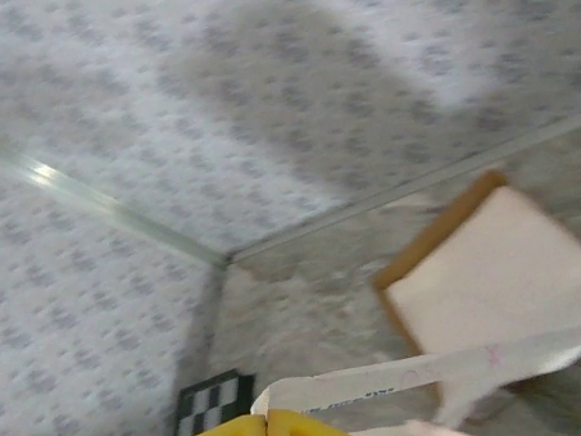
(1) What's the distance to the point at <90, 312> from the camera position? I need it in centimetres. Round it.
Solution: 92 cm.
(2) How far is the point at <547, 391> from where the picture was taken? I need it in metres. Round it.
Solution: 0.51 m.
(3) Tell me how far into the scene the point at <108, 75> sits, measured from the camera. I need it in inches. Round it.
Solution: 28 in.
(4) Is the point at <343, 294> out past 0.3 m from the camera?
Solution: Yes.
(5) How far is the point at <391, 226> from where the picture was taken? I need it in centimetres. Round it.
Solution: 78 cm.
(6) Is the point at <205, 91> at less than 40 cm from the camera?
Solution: No.
